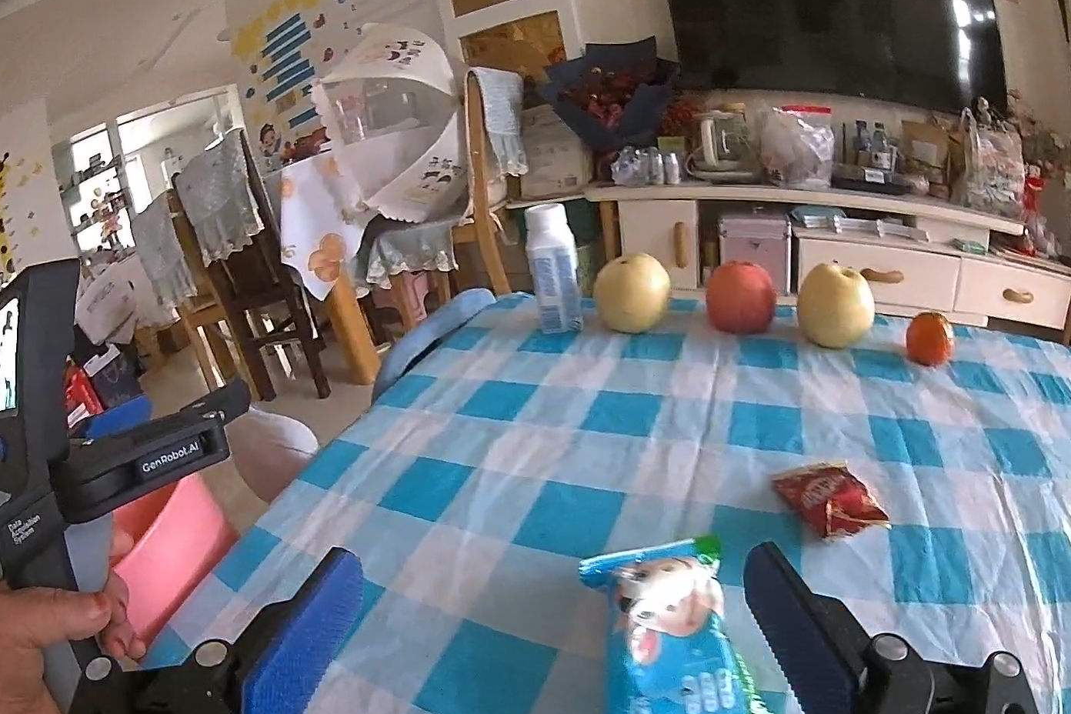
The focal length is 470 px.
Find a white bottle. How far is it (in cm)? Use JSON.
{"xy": [554, 270], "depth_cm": 46.5}
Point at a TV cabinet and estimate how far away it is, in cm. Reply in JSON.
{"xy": [862, 255], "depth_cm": 113.8}
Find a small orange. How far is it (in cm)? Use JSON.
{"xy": [929, 339], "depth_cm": 33.4}
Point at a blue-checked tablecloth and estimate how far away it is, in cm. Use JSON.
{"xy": [493, 448], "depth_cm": 35.6}
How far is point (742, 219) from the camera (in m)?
1.222
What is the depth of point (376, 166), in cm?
122.0
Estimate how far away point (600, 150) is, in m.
1.362
